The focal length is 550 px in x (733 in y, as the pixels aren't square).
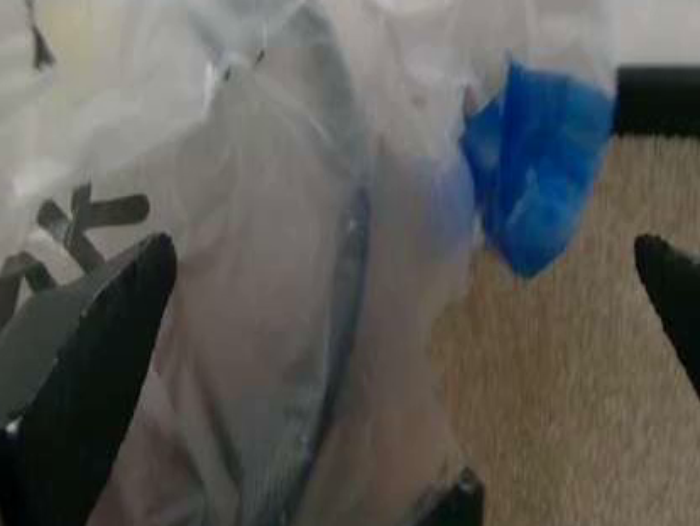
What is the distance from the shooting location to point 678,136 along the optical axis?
41.6cm

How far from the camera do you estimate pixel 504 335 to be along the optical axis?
391 mm

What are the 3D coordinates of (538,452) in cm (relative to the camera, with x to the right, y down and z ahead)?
(12.1, 9.1, 35.5)

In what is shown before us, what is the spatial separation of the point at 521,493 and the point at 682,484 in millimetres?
92

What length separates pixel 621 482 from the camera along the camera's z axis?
1.103 feet

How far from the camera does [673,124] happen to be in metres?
0.41

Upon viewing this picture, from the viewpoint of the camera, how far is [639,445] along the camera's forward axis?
34.1cm

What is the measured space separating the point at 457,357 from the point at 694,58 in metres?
0.23

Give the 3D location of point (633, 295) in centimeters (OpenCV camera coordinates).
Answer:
(19.6, 1.6, 38.0)

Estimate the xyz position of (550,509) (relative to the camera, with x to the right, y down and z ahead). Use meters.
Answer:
(0.123, 0.113, 0.339)

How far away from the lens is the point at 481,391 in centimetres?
37.9

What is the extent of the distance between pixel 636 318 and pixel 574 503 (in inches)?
4.16

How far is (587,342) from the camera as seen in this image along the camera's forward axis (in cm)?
37.5

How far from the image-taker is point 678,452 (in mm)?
334

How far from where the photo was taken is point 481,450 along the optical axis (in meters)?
0.36
